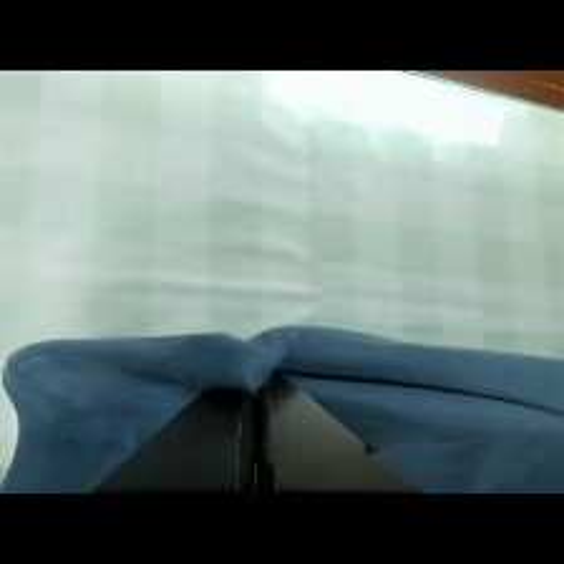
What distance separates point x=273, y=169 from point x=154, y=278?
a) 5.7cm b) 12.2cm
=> b)
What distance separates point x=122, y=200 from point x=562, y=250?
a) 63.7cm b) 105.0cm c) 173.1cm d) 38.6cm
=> d)
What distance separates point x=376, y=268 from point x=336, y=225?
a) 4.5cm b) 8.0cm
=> a)
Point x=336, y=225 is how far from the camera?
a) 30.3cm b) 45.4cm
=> b)
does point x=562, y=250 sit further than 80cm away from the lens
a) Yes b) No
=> b)
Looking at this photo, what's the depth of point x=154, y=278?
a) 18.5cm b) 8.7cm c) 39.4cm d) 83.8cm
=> c)
